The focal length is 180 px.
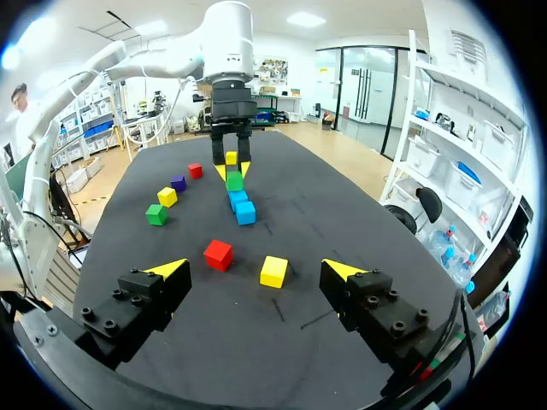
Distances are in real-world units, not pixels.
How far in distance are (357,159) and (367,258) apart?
9.234 ft

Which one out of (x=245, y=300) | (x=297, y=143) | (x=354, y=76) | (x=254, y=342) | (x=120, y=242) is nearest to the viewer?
(x=254, y=342)

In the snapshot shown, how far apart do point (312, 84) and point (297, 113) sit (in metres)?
1.020

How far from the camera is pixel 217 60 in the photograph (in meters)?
0.232

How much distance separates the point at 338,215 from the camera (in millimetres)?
354

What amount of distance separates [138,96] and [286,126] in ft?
12.077

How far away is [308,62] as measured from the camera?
3.812m

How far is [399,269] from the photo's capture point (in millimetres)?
233

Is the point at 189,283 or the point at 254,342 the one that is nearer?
the point at 189,283

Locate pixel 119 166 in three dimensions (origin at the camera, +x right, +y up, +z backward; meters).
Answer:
(-2.348, 0.547, -2.259)

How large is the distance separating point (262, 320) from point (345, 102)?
4.613m

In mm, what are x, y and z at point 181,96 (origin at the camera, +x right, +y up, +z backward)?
(-1848, 2363, -3385)

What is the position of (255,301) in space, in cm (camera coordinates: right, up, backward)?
(-0.8, -13.4, -20.8)

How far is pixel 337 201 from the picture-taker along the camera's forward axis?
15.60 inches

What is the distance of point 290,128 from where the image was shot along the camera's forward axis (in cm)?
388.7

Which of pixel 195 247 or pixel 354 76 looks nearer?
pixel 195 247

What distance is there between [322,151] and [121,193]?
2.840 m

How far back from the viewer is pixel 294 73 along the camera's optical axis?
155.42 inches

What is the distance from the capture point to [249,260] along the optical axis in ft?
0.862

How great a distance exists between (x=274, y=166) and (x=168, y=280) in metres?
0.480

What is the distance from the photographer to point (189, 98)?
3472 mm

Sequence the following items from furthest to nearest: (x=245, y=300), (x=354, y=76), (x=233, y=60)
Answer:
(x=354, y=76)
(x=233, y=60)
(x=245, y=300)

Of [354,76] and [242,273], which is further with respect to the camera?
[354,76]
